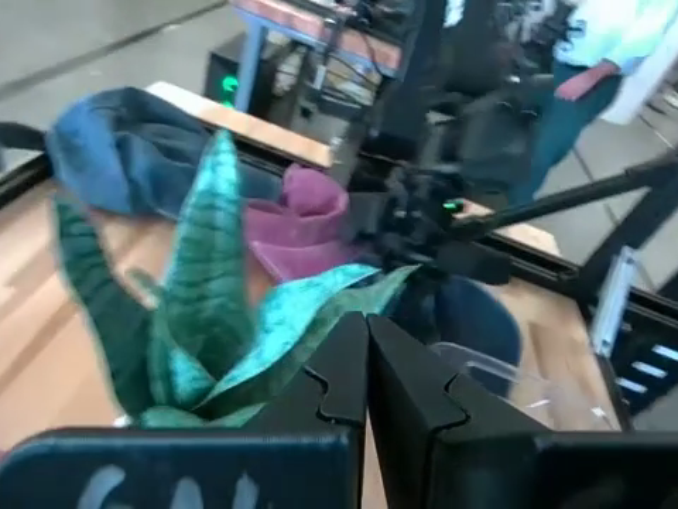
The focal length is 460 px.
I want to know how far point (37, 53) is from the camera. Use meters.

2.634 meters.

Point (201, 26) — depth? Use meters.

3.869 meters.

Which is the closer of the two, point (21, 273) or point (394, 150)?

Point (21, 273).

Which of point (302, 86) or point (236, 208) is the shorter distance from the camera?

Point (236, 208).

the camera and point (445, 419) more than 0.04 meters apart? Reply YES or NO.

YES.

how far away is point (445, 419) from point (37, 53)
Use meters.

3.354 meters.

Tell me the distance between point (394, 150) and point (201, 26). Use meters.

3.936 meters.

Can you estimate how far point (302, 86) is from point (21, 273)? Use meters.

2.364 meters.

